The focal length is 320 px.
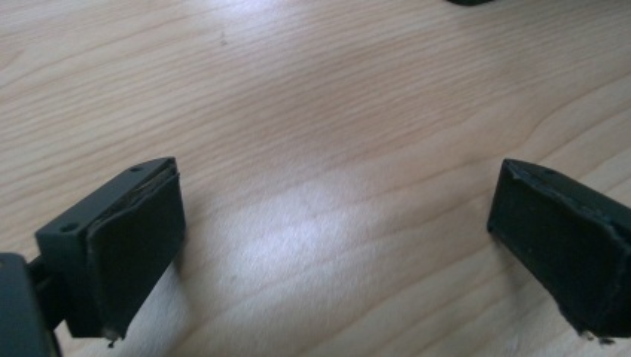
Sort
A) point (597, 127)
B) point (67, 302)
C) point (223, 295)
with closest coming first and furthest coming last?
1. point (67, 302)
2. point (223, 295)
3. point (597, 127)

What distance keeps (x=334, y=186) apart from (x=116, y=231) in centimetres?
6.1

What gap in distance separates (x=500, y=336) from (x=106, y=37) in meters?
0.167

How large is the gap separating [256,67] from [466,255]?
0.314 ft

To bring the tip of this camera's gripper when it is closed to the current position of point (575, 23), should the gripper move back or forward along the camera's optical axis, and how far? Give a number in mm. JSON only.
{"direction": "forward", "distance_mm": 20}

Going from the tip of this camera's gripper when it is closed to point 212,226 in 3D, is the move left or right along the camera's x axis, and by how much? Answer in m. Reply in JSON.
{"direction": "left", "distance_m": 0.041}

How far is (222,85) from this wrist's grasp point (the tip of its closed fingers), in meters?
0.060

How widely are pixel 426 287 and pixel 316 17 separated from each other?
10.9cm

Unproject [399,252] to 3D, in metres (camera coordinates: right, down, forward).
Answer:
(0.025, 0.022, 0.094)

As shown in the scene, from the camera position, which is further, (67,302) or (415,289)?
(415,289)

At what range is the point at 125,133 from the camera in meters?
0.108

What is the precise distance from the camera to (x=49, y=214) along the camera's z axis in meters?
0.097

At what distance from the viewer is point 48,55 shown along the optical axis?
0.120 meters

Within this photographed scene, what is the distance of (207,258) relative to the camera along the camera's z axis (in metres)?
0.093

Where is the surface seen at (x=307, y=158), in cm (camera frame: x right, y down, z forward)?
(-0.2, -0.6, 10.6)

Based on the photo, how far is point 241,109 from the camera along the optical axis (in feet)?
0.371

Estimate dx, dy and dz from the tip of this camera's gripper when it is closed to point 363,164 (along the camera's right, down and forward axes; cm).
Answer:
(0.6, -1.1, -0.7)

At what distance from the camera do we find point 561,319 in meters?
0.088

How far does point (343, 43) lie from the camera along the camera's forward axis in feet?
0.413

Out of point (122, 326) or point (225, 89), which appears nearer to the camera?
point (122, 326)

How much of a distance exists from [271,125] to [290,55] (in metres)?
0.032

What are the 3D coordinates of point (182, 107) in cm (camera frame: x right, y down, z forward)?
(-4.6, -2.5, 11.3)

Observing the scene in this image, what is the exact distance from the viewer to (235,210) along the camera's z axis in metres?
0.099

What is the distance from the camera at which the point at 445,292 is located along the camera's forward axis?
9.0 cm

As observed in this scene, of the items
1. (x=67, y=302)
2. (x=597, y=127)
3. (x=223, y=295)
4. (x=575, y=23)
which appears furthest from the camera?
(x=575, y=23)

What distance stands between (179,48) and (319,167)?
2.85 inches
